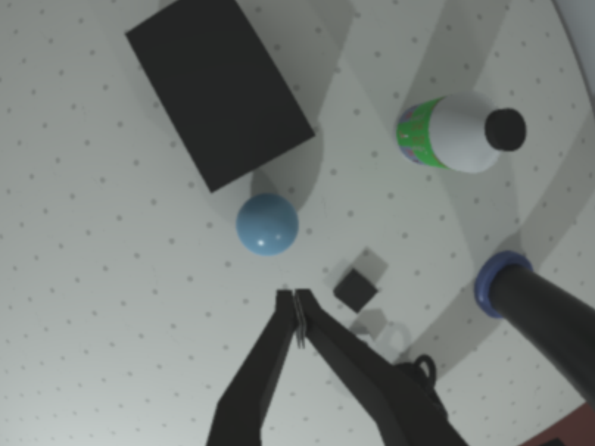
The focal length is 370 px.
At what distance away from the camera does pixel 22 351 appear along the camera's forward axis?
1.497 ft

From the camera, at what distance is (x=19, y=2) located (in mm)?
347

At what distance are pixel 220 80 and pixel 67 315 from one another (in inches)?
15.33

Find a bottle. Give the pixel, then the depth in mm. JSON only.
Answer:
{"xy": [458, 131], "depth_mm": 261}

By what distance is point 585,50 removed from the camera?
0.38 metres

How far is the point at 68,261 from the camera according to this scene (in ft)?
1.40

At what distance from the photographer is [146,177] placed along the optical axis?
0.41 meters

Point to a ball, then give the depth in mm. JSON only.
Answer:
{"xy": [267, 224], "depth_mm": 355}

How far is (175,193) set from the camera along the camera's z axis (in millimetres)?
412

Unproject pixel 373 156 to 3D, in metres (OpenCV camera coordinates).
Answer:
(0.087, -0.074, 0.411)

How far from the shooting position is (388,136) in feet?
1.33

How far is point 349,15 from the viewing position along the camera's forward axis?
1.234ft

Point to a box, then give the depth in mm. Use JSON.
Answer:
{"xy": [218, 84], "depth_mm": 315}

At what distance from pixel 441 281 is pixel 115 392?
482 millimetres

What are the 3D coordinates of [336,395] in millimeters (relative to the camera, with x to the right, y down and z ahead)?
(59, 237, 475)

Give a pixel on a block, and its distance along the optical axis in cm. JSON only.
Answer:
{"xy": [355, 290], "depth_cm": 42.2}

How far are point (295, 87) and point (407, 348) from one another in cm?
35.6
